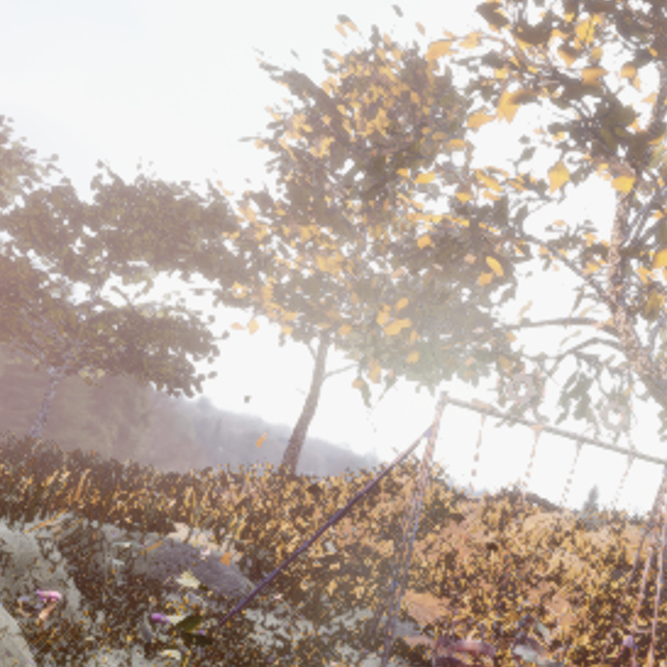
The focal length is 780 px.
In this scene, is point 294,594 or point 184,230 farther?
point 184,230

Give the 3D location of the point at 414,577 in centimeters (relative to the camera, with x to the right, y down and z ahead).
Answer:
(302, 891, 2754)

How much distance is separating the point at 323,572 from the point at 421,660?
805 cm

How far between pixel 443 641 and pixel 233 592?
19.3 feet

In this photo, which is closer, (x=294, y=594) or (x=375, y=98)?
(x=294, y=594)

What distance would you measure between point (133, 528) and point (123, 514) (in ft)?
1.54

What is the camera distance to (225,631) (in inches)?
634

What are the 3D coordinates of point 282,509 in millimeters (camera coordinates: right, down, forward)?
(-1820, 7156, 31673)

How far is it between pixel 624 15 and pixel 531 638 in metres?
19.0

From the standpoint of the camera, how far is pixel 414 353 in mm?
32368

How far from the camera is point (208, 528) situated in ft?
88.0

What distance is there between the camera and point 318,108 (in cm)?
5412

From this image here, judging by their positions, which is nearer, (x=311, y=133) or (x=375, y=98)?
(x=375, y=98)

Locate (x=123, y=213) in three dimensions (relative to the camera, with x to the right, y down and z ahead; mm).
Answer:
(-11678, -6686, 50361)

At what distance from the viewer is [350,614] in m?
20.9

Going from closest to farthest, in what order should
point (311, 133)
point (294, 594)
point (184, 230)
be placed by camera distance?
1. point (294, 594)
2. point (184, 230)
3. point (311, 133)

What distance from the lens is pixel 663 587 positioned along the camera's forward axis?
78.7 feet

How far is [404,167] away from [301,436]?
1249 inches

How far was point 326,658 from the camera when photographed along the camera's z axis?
14.7 metres

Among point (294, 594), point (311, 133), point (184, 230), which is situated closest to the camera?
point (294, 594)

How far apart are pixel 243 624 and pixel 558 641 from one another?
10.2 m

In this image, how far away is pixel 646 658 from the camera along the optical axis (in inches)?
830

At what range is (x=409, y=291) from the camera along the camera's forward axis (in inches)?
2077
